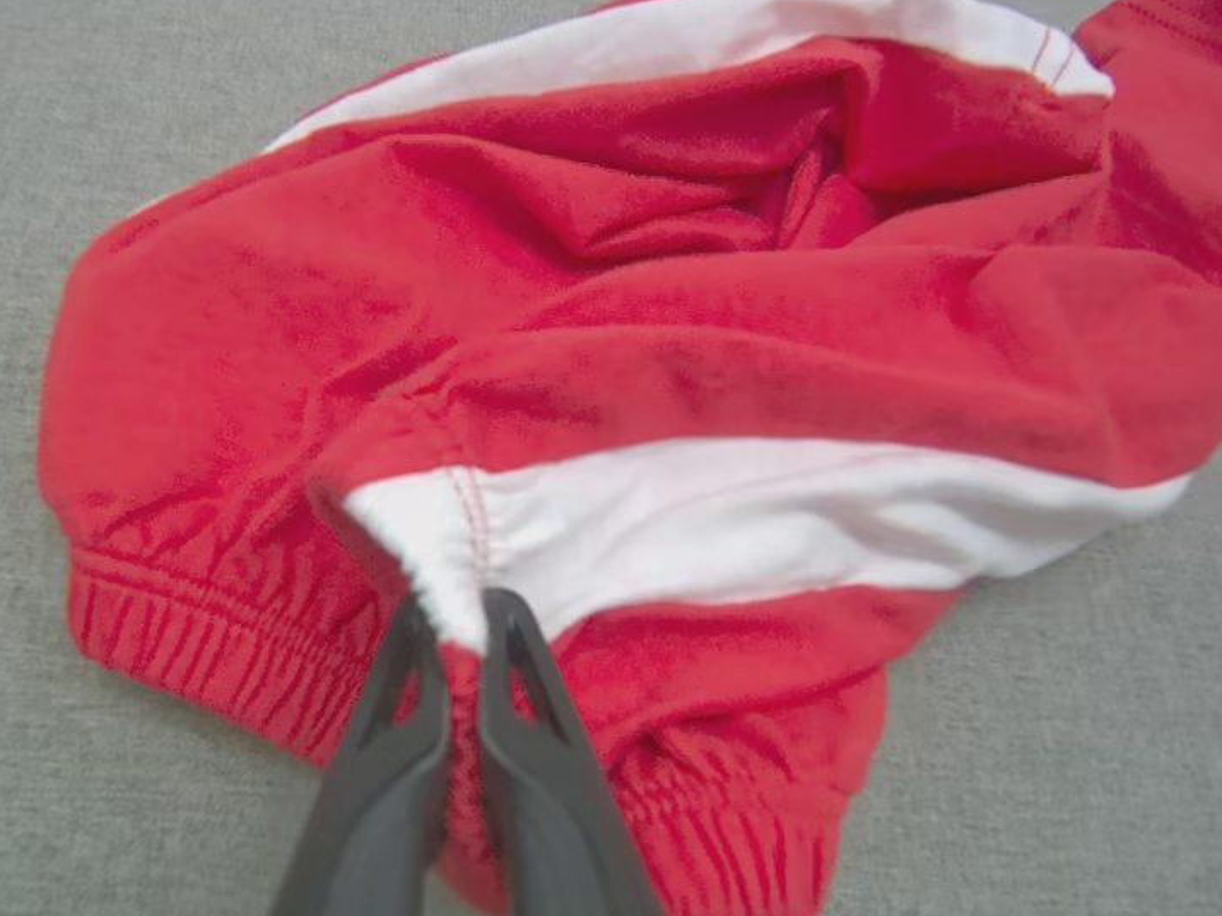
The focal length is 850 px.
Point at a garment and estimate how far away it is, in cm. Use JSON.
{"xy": [780, 289], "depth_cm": 14.0}
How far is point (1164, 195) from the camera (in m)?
0.175
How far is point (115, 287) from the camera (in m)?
0.150
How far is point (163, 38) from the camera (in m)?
0.239
